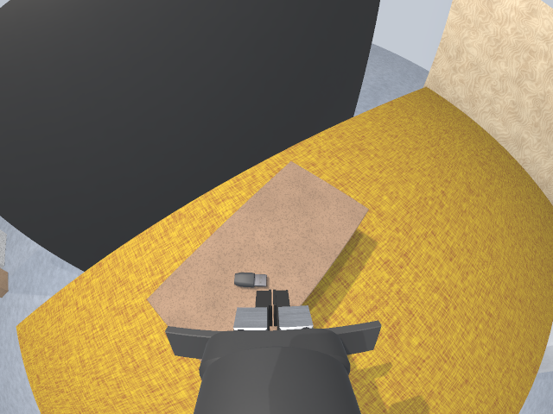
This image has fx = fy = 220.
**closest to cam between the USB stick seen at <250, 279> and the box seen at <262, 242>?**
USB stick

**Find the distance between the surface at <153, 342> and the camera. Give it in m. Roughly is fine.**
0.24

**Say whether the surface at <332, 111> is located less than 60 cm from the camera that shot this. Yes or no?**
No.

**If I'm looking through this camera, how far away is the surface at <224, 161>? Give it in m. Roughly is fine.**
0.82

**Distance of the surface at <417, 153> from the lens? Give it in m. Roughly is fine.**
0.45

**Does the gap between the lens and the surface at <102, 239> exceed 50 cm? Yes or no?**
Yes.

